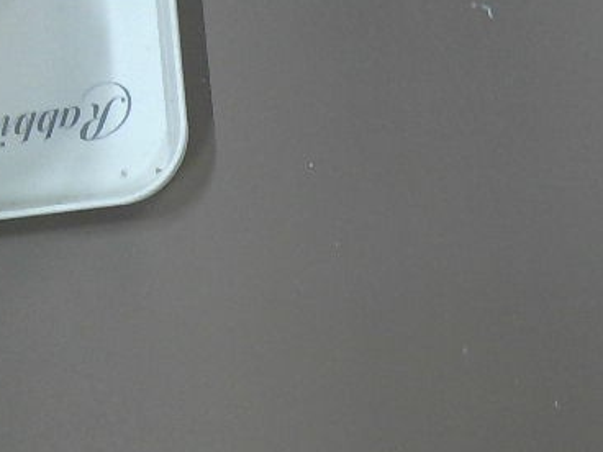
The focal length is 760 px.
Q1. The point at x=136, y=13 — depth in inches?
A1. 15.1

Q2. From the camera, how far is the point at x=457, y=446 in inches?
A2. 13.2

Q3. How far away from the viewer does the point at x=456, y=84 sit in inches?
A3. 14.2

